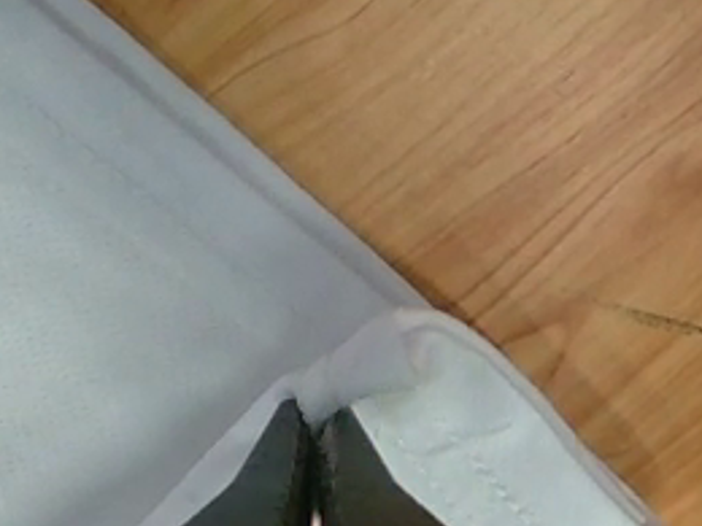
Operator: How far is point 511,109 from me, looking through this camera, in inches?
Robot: It's about 6.0 in away.
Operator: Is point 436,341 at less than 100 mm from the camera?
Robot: no
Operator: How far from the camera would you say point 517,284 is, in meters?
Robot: Approximately 0.162 m.
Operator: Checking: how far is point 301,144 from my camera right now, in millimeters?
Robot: Looks like 152 mm.
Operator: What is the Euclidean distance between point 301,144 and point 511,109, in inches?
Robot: 1.2 in
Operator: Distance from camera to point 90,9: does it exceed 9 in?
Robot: no
